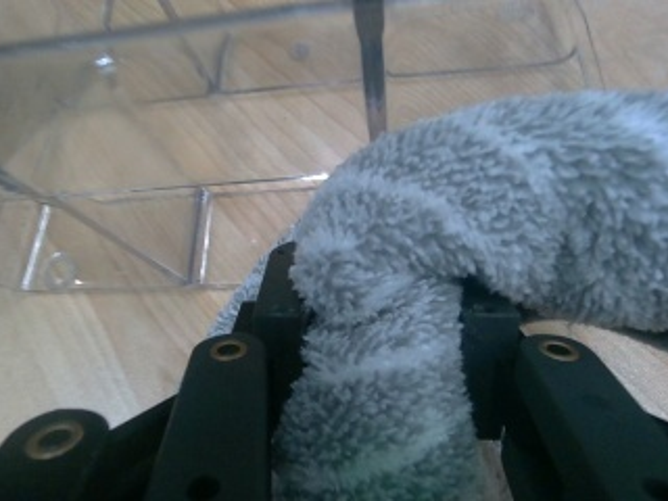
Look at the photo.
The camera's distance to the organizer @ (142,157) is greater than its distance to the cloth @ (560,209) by 12.9 centimeters.
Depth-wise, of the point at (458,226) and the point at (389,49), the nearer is the point at (458,226).
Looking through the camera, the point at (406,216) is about 8.1 centimeters away.
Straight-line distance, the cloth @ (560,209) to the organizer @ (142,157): 18.6 centimeters.
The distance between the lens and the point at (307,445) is 7.3 centimeters.
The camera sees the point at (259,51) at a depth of 22.3 centimeters.
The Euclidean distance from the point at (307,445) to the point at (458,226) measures 4.5 centimeters.
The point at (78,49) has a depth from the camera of 24.3 centimeters.
